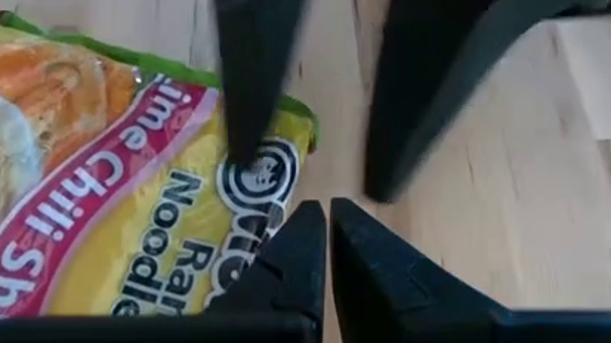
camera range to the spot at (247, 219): 0.116 m
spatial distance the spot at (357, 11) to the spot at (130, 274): 0.131 m
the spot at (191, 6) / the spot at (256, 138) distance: 0.094 m
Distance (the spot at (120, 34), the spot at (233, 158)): 0.089 m
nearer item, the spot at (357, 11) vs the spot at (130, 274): The spot at (130, 274)
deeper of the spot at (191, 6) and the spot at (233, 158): The spot at (191, 6)
